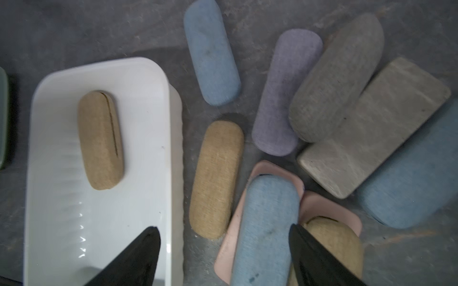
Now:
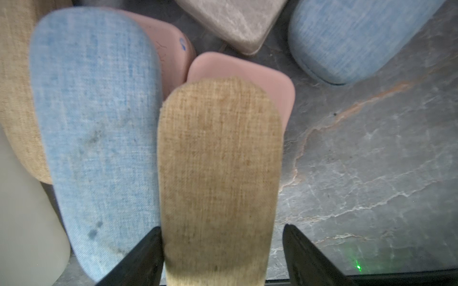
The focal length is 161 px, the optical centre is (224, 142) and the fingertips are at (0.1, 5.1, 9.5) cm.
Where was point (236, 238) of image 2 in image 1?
out of view
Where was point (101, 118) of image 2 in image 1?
[276, 224]
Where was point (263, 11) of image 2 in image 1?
[348, 187]
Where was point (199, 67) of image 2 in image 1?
[310, 201]
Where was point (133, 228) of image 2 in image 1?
[270, 282]
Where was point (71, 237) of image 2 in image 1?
[238, 278]
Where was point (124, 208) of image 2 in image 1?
[270, 269]
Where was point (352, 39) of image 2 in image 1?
[395, 211]
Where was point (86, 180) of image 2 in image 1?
[260, 250]
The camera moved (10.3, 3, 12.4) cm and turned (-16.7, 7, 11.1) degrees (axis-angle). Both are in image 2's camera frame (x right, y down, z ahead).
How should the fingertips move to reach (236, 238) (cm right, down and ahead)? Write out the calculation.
In image 1: out of view, so can't triangulate
Estimated depth ≈ 8.0 cm
Right of the camera ≈ 0.6 cm
Down from the camera ≈ 4.5 cm
Offset = (right, down, depth) - fingertips = (0.6, 4.5, 8.0) - (0.1, 5.1, 9.5) = (0.5, -0.6, -1.5) cm
Between the fingers? maybe
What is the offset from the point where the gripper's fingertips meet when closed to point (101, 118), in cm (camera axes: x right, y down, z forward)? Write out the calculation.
In image 1: (276, 224)
Lens distortion: small
Without the rotation = (276, 224) rotated by (16.7, -7, -11.1) degrees = (260, 162)
Shift in x = 260 - 101 = 159 px
Pixels from centre = 260 - 224 = 36 px
Depth = (focal length * move right - pixels from centre * move ahead) / shift = (161 * 10.3 - 36 * 12.4) / 159 = (1658.3 - 446.4) / 159 = 1211.9 / 159 = 7.6 cm
Right of the camera = (x - centre x) * depth / focal length = (101 - 224) * 7.6 / 161 = -5.8 cm
Down from the camera = (y - centre y) * depth / focal length = (118 - 142) * 7.6 / 161 = -1.1 cm
Offset = (right, down, depth) - fingertips = (-5.8, -1.1, 7.6) - (0.1, 5.1, 9.5) = (-5.9, -6.2, -1.9) cm
Between the fingers? no
